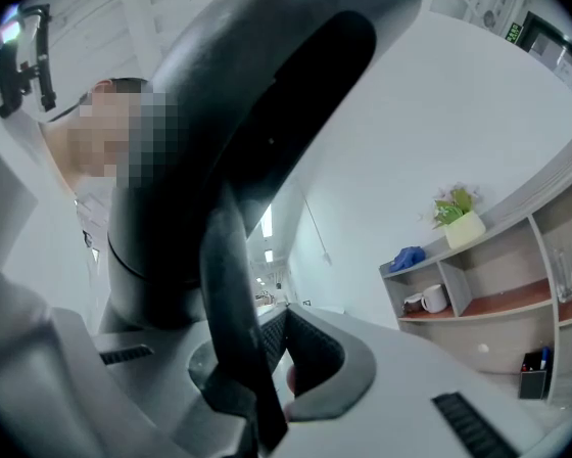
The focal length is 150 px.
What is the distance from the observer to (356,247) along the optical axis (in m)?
1.095

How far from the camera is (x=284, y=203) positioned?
8.426ft

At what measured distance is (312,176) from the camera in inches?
64.47

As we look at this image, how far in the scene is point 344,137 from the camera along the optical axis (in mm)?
934

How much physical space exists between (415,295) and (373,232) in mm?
451

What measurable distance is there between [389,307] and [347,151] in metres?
1.072

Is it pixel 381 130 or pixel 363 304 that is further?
pixel 363 304

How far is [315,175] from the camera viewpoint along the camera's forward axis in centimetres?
155.5

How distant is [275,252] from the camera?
3782mm

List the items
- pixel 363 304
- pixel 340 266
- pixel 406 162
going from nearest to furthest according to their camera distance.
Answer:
pixel 406 162
pixel 363 304
pixel 340 266

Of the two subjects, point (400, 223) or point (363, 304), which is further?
point (363, 304)

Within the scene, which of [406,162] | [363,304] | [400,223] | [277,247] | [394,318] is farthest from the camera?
[277,247]

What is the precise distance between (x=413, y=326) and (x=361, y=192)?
2.681 feet

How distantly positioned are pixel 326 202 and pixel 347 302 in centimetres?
100.4

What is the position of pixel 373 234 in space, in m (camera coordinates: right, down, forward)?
(0.550, 0.035, 0.889)

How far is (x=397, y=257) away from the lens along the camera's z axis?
2.037 feet

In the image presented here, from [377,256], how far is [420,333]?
1.666 feet

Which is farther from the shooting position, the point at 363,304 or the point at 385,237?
the point at 363,304

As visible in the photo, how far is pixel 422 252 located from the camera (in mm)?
506

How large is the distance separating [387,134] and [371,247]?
2.228 feet

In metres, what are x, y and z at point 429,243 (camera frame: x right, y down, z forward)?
(0.588, 0.061, 0.490)

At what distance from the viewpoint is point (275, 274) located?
371.6 centimetres

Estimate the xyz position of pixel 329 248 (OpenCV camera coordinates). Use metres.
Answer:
(0.463, 0.213, 1.596)
